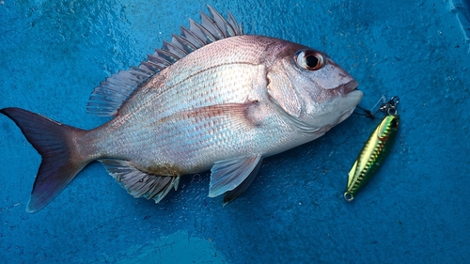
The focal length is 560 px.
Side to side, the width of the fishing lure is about 1.9 cm.
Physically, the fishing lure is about 9.0 cm in length.
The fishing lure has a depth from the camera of 44.3 cm.
